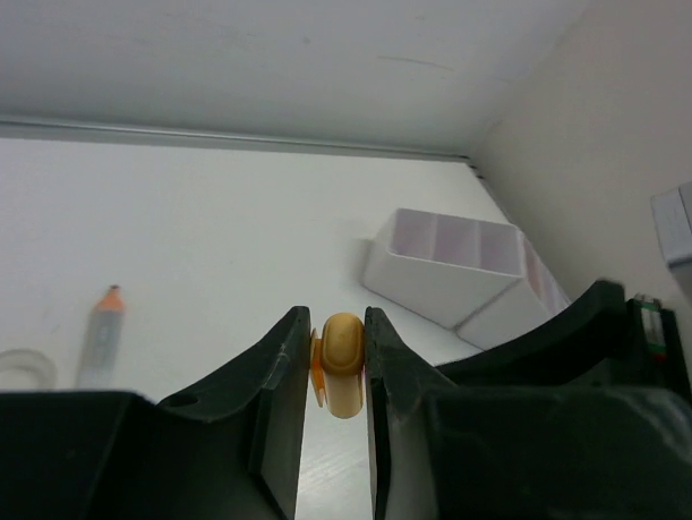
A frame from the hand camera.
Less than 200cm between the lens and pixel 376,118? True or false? true
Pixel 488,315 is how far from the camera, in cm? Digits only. 54.7
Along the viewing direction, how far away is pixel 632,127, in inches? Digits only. 28.8
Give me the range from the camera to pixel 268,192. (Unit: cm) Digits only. 59.1
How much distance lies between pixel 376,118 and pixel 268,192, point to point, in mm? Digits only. 289
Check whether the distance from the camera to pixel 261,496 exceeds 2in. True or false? true
